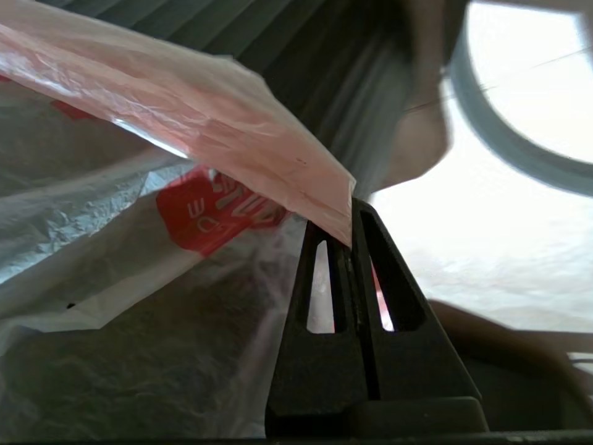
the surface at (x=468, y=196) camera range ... 35 cm
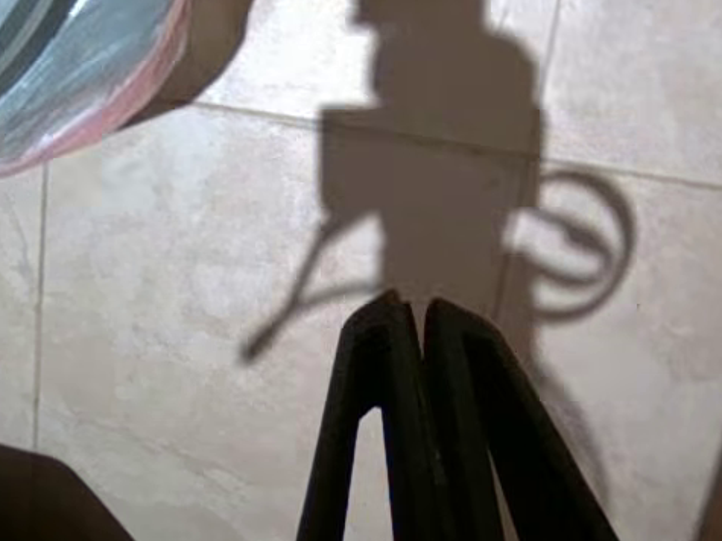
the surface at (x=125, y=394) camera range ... 69 cm
